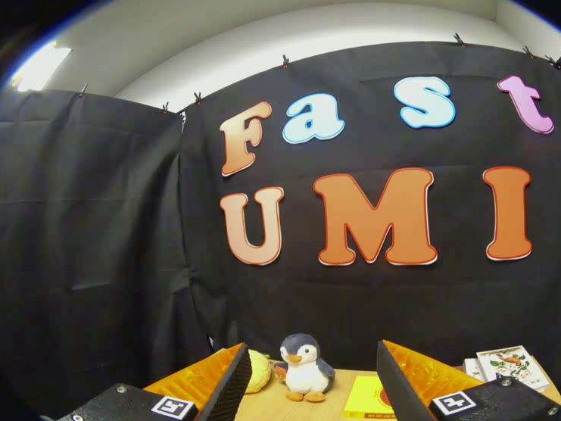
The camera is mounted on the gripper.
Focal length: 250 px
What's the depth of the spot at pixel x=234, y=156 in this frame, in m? around 1.063 metres
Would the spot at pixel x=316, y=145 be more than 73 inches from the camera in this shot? no
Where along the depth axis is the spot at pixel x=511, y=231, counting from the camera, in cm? around 47.7 centimetres
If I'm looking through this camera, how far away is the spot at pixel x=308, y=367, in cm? around 49.3 centimetres
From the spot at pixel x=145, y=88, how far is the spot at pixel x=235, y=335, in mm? around 1958 millimetres
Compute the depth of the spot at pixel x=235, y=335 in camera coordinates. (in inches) around 40.0 inches
